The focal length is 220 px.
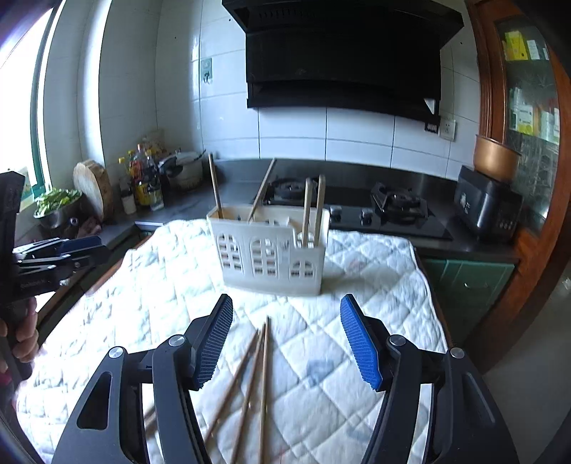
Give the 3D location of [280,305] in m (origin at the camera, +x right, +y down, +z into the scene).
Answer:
(-0.007, 0.108, 0.369)

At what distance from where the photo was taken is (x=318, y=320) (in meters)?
0.339

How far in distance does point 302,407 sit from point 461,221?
0.927 meters

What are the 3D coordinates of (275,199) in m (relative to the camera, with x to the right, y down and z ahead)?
(-0.033, -0.165, 0.820)

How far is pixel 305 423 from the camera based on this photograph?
0.196 metres

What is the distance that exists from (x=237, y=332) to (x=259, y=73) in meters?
0.985

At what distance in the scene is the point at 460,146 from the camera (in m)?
0.779

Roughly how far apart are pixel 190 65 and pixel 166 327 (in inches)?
49.34

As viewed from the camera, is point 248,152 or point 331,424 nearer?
point 331,424

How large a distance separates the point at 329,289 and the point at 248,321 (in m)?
0.159

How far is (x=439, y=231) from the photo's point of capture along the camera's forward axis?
0.635 m

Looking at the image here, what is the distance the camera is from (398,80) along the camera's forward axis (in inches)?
25.54

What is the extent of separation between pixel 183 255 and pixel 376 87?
974 mm

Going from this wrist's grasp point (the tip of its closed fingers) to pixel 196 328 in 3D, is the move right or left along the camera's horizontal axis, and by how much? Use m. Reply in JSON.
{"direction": "left", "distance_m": 0.039}

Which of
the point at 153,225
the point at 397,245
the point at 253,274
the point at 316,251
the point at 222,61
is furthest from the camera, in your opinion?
the point at 222,61

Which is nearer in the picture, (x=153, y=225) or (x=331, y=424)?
(x=331, y=424)

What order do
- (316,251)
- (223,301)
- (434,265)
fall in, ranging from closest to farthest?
(223,301), (316,251), (434,265)

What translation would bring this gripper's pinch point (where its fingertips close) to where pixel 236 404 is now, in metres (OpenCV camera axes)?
(-0.062, 0.166, 0.087)

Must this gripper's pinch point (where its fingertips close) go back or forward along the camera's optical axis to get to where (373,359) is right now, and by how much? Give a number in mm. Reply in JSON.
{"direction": "back", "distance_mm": 61}

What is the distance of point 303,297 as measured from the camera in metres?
0.384

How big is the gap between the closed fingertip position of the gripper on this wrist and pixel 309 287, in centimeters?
25.3

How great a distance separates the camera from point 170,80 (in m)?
0.873

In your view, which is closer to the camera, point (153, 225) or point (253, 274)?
point (253, 274)

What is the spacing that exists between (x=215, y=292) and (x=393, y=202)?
0.688 m

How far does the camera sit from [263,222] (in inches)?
15.12

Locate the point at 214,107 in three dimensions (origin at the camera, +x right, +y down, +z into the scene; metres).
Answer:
(-0.364, -0.701, 0.945)

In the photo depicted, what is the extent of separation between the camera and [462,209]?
0.653 meters
